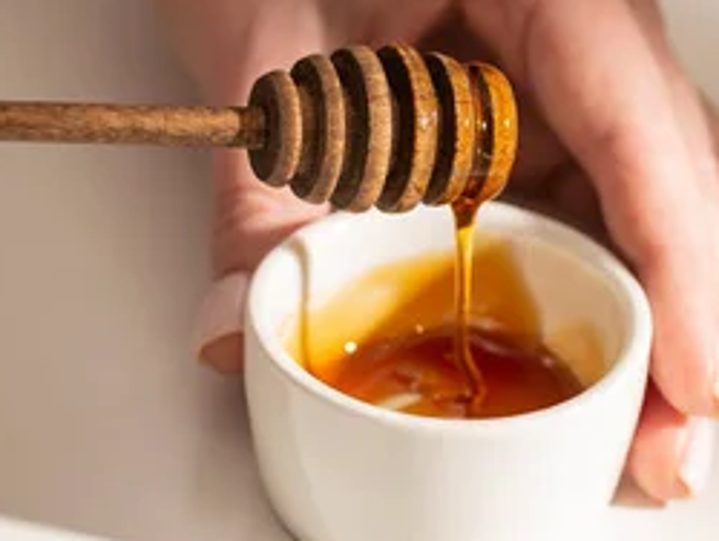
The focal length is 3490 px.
> distance from camera to the white ceramic bowl at <444, 461>? Give it in cm.
59.1 cm
> distance camera the wooden honey dipper at <323, 130>
Give it in cm.
58.5 cm
> Does the spot at <381, 346> fall at a range of less than 100 cm from the camera? Yes or no?
Yes
> If I'm looking through this camera, how far away is the spot at <395, 260>? Give it in cm.
64.6 cm
> If I'm looking through this camera, how far away is the spot at <637, 211>? Give it in cm.
63.9 cm
> How far away does the spot at <680, 122> sit from the point where this was shot? Give it in cm.
65.9 cm
